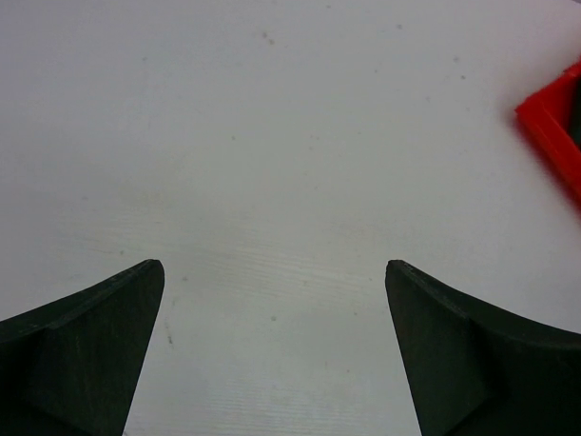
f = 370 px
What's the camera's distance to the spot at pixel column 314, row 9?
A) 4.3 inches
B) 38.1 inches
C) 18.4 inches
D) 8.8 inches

C

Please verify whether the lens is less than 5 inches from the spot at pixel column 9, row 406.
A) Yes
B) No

A

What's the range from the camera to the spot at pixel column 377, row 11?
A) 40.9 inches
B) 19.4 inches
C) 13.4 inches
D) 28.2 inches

B

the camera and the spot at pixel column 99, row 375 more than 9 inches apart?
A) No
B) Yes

A

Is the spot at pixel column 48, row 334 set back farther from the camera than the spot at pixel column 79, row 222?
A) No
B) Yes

A

